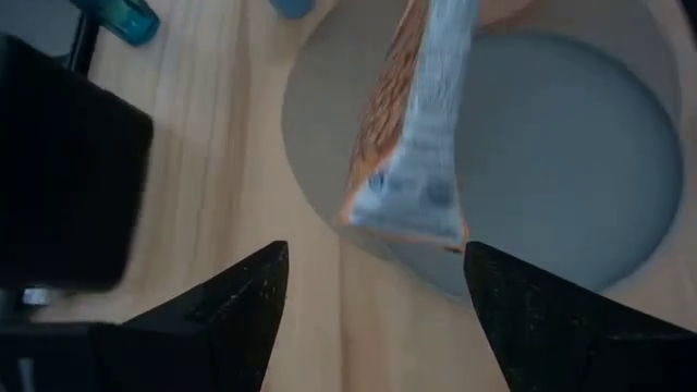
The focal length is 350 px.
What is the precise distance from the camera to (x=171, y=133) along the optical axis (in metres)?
0.442

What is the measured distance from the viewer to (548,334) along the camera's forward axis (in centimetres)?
7.0

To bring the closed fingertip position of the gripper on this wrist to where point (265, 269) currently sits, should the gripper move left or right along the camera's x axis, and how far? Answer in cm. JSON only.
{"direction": "left", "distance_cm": 3.0}

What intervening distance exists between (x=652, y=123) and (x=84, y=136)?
543mm

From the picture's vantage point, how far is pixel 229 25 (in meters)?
0.472

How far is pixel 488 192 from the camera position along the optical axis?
32.1cm

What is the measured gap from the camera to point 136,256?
0.400 m

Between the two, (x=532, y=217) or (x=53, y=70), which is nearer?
(x=532, y=217)

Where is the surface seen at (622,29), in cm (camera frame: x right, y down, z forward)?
(26.0, -16.3, 33.4)

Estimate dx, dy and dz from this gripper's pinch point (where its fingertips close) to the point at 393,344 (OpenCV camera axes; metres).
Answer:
(0.027, 0.108, 0.199)

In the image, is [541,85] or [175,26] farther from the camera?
[175,26]

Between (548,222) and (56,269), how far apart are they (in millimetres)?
455

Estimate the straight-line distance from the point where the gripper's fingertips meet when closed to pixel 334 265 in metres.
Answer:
0.238

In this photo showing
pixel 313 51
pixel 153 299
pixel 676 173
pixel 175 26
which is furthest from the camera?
pixel 175 26

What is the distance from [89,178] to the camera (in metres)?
0.366

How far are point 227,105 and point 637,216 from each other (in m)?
0.433

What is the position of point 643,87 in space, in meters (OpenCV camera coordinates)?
(0.259, -0.099, 0.310)

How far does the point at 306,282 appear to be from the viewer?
13.53 inches

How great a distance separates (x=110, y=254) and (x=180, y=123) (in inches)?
6.84

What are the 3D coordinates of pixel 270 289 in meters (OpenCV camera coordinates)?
(-0.020, 0.022, 0.087)

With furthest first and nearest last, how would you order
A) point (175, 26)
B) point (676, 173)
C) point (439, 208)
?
point (175, 26) > point (676, 173) > point (439, 208)

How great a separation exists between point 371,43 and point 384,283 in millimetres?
269

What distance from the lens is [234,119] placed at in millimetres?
423

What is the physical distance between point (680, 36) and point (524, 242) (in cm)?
24.1

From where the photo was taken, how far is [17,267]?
1.004ft

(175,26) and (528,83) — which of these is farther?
(175,26)

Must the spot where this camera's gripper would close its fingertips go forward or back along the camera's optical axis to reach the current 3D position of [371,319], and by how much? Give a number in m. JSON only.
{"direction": "forward", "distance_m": 0.209}
